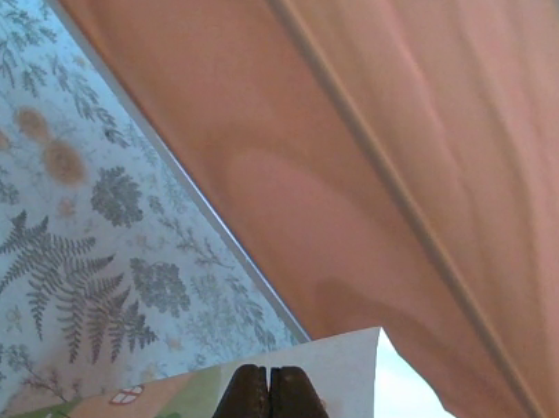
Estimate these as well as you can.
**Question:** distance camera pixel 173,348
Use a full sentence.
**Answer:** In camera coordinates, pixel 173,348 has a depth of 0.474 meters.

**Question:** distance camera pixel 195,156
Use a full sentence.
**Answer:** In camera coordinates, pixel 195,156 has a depth of 0.601 meters.

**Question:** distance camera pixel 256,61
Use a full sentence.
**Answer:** In camera coordinates, pixel 256,61 has a depth of 0.524 meters.

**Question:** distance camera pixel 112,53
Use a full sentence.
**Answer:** In camera coordinates, pixel 112,53 has a depth of 0.561 meters.

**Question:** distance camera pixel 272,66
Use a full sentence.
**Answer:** In camera coordinates, pixel 272,66 has a depth of 0.524 meters.

